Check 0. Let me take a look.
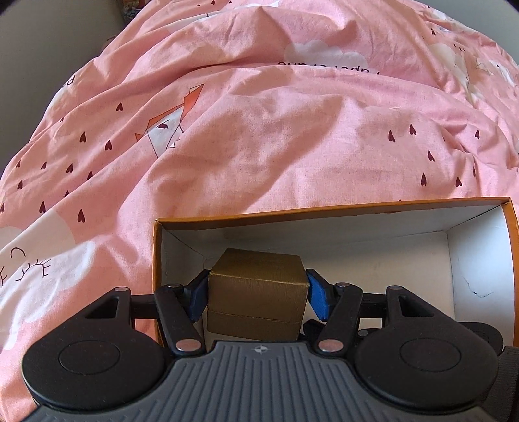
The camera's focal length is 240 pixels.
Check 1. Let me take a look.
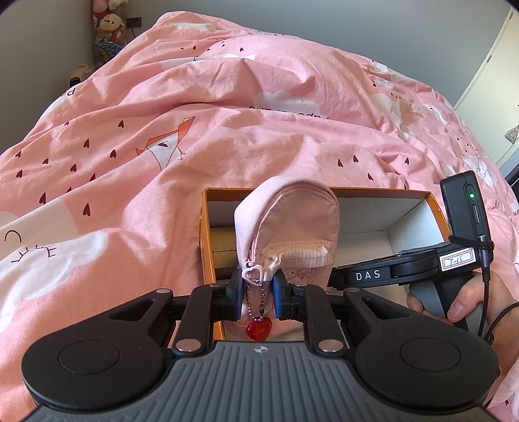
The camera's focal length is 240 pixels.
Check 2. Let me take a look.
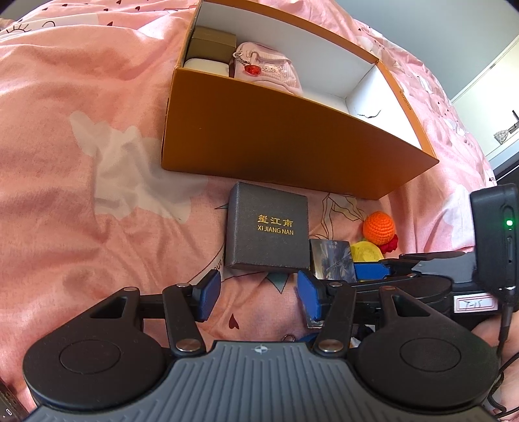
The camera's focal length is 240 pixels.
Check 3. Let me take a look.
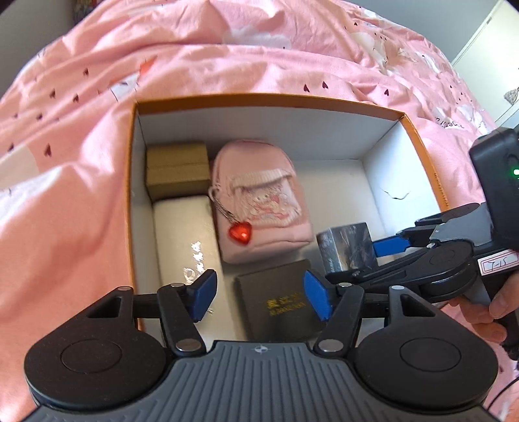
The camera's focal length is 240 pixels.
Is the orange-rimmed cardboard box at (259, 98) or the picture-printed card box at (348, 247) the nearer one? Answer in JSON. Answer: {"answer": "orange-rimmed cardboard box"}
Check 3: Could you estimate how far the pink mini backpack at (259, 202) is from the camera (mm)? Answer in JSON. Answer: {"answer_mm": 219}
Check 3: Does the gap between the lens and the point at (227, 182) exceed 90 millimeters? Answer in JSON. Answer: {"answer": true}
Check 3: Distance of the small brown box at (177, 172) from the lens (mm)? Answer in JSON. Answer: {"answer_mm": 206}
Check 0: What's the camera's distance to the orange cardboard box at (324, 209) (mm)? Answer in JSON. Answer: {"answer_mm": 130}
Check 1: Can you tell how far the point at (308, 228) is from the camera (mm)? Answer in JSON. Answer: {"answer_mm": 152}
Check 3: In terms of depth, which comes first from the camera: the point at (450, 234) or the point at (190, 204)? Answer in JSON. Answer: {"answer": "point at (450, 234)"}
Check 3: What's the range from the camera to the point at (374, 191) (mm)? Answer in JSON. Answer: {"answer_mm": 324}
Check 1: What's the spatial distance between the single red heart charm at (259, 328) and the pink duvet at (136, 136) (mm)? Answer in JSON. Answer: {"answer_mm": 320}
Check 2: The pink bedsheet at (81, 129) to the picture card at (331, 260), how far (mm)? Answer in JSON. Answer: {"answer_mm": 261}
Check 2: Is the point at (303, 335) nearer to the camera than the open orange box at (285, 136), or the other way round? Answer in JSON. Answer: {"answer": "open orange box at (285, 136)"}
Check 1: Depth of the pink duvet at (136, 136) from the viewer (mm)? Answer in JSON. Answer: {"answer_mm": 318}
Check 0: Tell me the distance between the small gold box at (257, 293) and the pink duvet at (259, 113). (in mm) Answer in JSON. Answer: {"answer_mm": 194}
